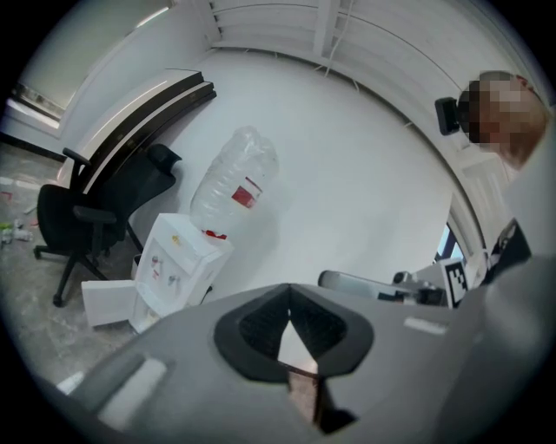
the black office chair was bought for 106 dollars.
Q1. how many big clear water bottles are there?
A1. just one

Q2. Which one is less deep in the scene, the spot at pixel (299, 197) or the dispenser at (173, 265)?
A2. The dispenser at (173, 265).

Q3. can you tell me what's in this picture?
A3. a fisheye view past a gripper shows a white water dispenser with a big clear bottle on top, black office seating, and a person at the right whose face is blurred.

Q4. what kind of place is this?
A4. it's an indoor room with white walls and a grey floor, like an office or workspace.

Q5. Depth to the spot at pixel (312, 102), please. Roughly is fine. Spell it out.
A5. Nine hundred thirty millimetres.

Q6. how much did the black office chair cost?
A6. 106 dollars

